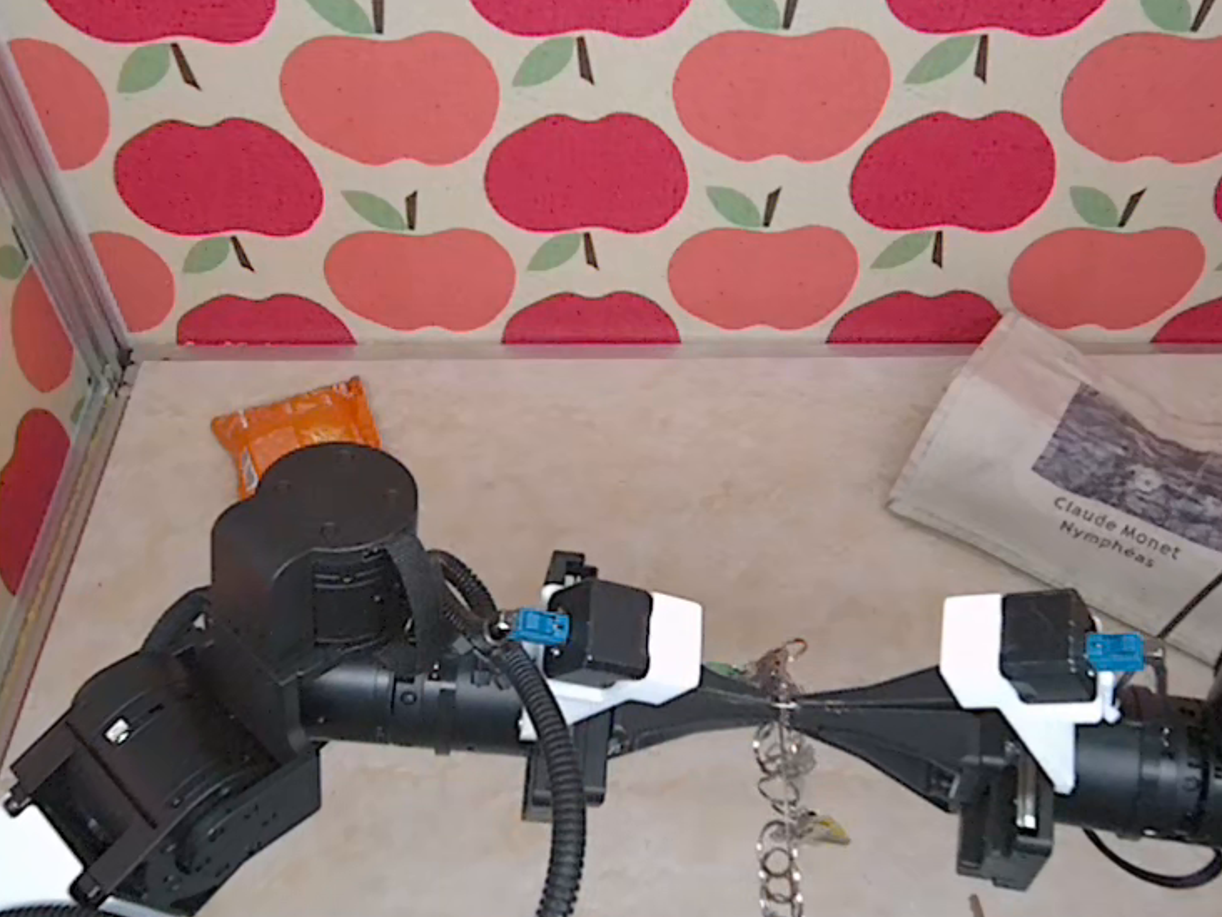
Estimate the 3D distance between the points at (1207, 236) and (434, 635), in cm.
98.7
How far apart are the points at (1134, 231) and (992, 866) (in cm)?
85.7
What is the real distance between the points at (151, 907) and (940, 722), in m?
0.30
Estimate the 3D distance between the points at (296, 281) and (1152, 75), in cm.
81.3
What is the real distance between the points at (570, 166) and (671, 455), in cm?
28.4
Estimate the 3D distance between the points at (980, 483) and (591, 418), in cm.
37.0
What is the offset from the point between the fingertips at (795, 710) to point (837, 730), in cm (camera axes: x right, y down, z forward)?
1.7, 0.8, -0.2
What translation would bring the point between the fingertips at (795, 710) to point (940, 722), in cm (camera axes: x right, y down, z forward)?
5.1, -0.3, -4.0
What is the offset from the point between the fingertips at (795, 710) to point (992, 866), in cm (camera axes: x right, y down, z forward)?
7.3, 5.5, -3.1
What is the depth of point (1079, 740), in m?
0.46
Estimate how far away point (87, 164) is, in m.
1.12
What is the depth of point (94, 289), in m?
1.24
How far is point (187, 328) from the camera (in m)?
1.26
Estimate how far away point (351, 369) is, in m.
1.23
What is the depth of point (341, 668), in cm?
46.9
